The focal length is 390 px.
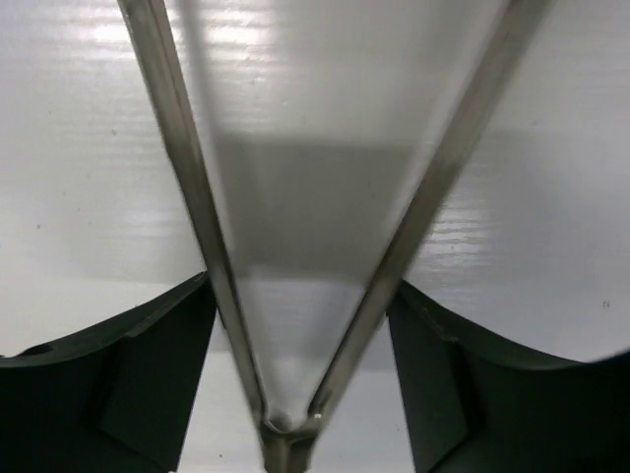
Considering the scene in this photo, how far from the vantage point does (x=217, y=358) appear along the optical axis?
0.563 ft

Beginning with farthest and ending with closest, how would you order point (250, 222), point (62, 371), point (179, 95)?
point (250, 222) > point (179, 95) > point (62, 371)

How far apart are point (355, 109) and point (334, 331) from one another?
3.56 inches

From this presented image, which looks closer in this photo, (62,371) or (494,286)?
(62,371)

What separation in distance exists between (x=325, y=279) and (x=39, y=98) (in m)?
0.113

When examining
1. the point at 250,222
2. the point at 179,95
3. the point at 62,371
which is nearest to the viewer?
the point at 62,371

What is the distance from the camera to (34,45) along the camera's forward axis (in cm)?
11.4

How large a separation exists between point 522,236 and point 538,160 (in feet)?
0.094

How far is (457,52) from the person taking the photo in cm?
11.4

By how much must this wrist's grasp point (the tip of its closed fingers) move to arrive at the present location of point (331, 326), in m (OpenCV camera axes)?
(0.013, 0.020, 0.013)

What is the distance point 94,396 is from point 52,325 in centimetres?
11.6

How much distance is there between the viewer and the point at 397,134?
12.6 centimetres

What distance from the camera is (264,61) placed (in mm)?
116

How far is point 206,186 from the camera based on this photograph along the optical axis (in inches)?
5.29

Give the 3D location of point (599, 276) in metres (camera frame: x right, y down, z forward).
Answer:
(0.112, 0.014, 0.151)

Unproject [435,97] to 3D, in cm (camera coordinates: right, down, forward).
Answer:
(3.8, -4.5, 12.0)

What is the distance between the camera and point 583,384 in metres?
0.044

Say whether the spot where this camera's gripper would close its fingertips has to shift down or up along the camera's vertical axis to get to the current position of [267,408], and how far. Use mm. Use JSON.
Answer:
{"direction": "down", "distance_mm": 65}

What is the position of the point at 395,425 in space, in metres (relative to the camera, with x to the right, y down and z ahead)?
(0.040, 0.093, 0.192)

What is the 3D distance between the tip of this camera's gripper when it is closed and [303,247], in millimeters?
14

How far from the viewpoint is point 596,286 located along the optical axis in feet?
0.501

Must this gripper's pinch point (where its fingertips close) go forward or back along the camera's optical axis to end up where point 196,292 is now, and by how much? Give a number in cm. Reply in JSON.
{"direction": "back", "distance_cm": 2.0}

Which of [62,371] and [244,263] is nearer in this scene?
[62,371]

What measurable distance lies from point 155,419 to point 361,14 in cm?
12.4

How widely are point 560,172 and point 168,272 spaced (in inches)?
5.79

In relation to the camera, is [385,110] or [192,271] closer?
[385,110]

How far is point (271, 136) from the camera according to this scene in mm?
126
